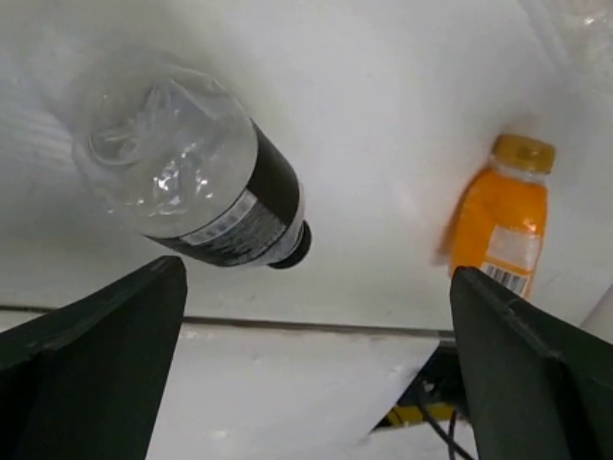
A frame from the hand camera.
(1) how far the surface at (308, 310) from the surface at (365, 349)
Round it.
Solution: 0.09 meters
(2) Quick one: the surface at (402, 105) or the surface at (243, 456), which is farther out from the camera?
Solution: The surface at (243, 456)
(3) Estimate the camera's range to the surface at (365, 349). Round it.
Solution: 0.45 meters
